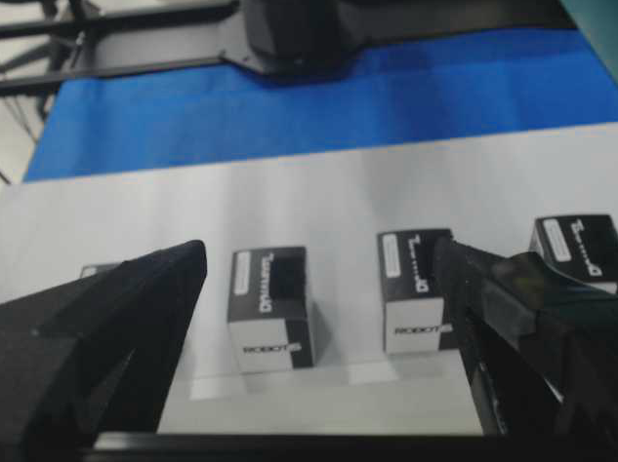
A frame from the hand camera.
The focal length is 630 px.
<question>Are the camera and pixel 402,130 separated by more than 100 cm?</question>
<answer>no</answer>
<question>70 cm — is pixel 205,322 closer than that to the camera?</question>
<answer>yes</answer>
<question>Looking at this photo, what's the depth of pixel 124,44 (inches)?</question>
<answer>35.2</answer>
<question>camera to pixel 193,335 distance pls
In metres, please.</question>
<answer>0.426</answer>
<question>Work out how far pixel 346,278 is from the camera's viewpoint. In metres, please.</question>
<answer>0.452</answer>
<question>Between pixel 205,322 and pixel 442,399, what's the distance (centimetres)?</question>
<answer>16.5</answer>
